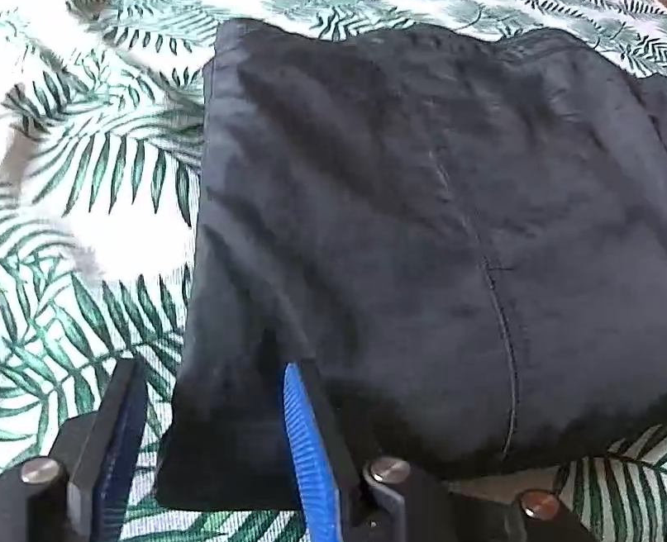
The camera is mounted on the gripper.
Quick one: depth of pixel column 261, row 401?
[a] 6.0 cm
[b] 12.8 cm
[b]
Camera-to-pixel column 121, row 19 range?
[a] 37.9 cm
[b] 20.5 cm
[a]
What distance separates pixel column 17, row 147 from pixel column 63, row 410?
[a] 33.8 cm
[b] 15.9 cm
[b]
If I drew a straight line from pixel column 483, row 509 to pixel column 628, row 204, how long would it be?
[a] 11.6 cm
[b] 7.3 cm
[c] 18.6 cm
[c]
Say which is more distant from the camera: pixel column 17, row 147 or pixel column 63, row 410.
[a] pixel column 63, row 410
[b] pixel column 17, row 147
[b]
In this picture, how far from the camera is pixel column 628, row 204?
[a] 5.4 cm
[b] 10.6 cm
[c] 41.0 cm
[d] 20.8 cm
[d]
